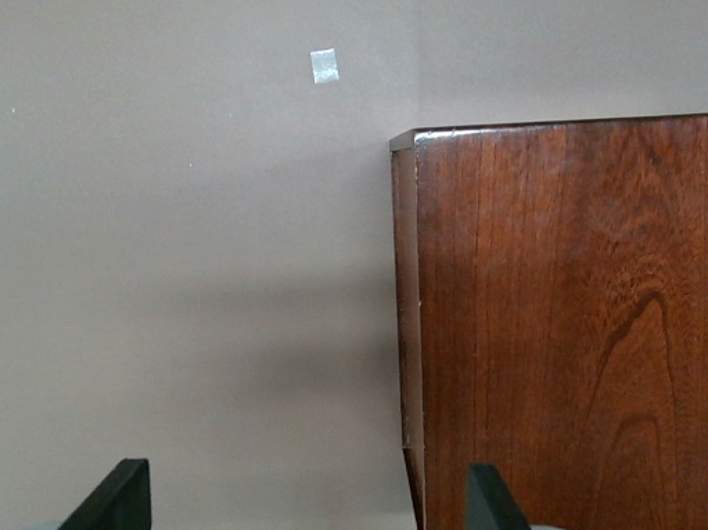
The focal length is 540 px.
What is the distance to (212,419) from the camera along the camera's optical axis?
59.3 cm

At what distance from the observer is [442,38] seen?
524mm

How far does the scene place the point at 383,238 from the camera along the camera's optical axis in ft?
1.83

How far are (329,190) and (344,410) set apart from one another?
0.24 meters

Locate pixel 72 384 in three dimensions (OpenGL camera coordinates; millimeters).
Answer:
(-311, -132, -583)

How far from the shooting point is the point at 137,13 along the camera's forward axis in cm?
51.3

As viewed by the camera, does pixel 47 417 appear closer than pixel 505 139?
No

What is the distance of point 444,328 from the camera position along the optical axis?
14.14 inches

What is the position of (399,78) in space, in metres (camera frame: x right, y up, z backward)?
(0.045, 0.184, -0.530)

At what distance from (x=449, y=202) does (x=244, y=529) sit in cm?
48.4

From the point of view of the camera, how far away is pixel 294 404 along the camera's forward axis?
0.59m

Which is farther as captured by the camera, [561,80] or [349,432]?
[349,432]

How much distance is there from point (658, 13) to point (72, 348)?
2.265 feet

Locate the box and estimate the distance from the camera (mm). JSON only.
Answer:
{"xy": [589, 350], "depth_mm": 365}

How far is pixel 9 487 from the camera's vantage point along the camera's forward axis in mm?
604

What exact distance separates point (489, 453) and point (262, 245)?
304mm

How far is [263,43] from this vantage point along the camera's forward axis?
1.710 feet

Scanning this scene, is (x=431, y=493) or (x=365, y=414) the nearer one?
(x=431, y=493)
